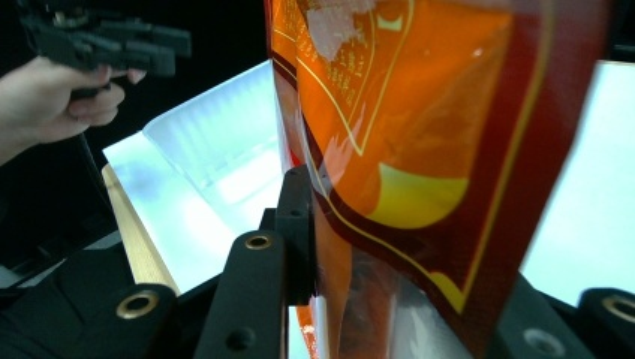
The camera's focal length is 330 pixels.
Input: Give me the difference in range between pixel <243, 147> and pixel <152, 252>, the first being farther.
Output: 0.083 m
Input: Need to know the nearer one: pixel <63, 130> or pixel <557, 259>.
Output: pixel <557, 259>
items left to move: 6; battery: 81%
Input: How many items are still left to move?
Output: 6 items
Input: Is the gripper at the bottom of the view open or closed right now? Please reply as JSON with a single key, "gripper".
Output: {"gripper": "closed"}
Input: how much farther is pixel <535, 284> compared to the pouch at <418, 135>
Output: 0.152 m
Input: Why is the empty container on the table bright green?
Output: It isn't green; it's white.
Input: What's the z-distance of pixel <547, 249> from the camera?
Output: 0.217 m
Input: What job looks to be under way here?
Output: Picking up and moving a packet
